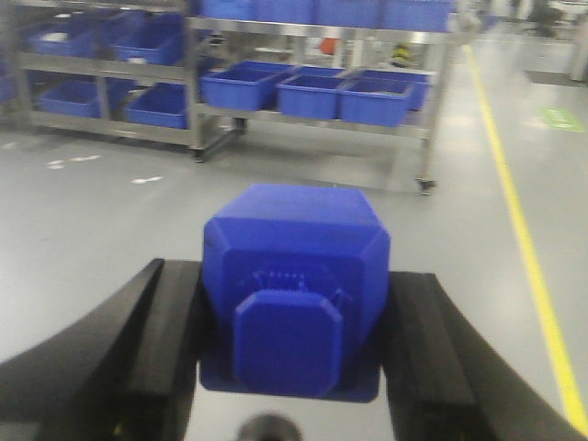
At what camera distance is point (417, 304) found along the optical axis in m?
0.096

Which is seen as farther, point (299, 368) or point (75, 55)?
point (75, 55)

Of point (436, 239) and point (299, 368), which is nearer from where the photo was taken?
point (299, 368)

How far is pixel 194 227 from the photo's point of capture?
2120 mm

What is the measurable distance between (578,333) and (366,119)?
123.3cm

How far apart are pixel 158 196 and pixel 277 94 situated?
83.8 centimetres

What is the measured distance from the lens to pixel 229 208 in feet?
0.370

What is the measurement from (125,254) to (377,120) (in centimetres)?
130.8

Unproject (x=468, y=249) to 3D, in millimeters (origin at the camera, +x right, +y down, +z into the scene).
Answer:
(817, 217, 2016)

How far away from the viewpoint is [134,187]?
2.421m

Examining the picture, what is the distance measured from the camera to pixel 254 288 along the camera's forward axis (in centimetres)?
9.7

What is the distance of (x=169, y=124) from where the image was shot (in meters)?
2.646

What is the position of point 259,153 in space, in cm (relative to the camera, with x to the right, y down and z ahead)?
(-15.1, -29.6, 288.0)

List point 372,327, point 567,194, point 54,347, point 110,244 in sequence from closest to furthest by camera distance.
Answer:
point 54,347 < point 372,327 < point 110,244 < point 567,194

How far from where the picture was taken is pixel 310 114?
227.5 cm

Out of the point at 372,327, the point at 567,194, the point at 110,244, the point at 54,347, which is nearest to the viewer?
the point at 54,347

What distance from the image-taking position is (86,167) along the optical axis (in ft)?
8.503

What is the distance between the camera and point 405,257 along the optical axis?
1.947 m

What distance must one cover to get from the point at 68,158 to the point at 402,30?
1.969 meters

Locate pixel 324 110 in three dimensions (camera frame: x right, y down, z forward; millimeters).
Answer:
(204, -441, 2230)

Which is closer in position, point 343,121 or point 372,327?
point 372,327

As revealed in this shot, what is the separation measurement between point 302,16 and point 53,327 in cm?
166.2

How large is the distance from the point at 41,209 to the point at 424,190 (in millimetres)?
1938
